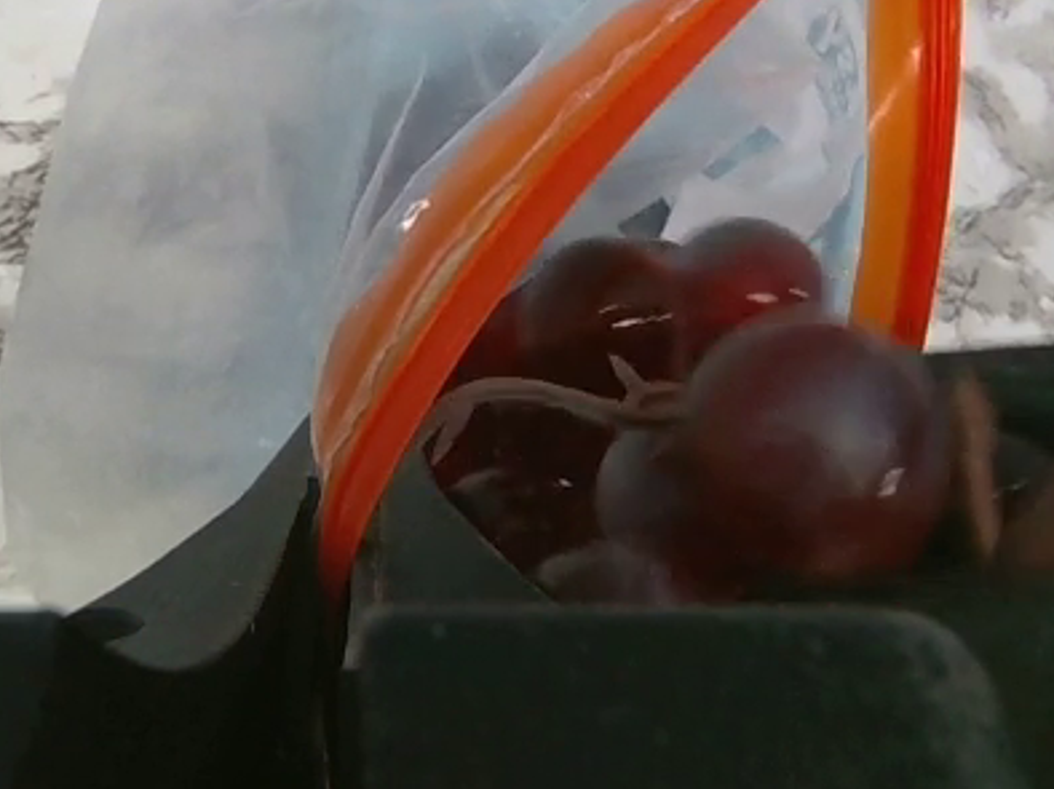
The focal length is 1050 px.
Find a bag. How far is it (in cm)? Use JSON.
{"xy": [373, 73], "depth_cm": 34.0}
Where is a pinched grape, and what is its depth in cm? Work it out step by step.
Location: (811, 415)
Endpoints: (814, 314), (814, 579)
Apparent size = 579 - 314 = 265 px
Physical size ≈ 2.6 cm
Distance = focal length * physical size / apparent size = 1050 * 2.6 / 265 = 10.3 cm
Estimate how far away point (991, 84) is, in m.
0.571
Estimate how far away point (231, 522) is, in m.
0.098
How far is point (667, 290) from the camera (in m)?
0.129
